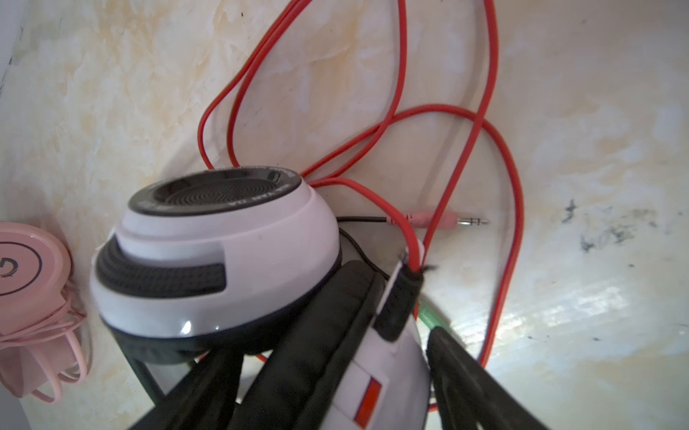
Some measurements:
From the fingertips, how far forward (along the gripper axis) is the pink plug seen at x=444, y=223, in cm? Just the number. 4.6
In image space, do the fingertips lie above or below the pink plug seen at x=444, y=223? below
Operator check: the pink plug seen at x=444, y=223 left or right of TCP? right
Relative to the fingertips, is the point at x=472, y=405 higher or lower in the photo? lower
